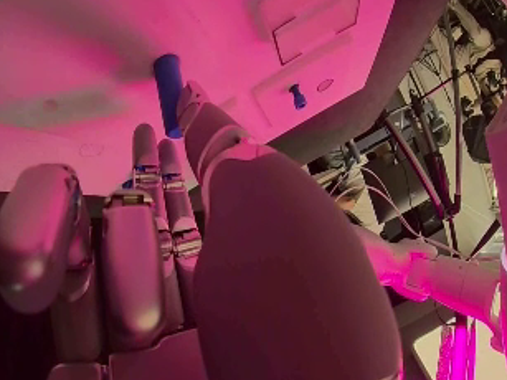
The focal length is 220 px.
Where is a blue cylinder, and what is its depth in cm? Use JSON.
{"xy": [165, 68], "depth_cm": 11.8}
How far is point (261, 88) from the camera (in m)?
0.206
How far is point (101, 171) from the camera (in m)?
0.221
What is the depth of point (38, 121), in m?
0.116
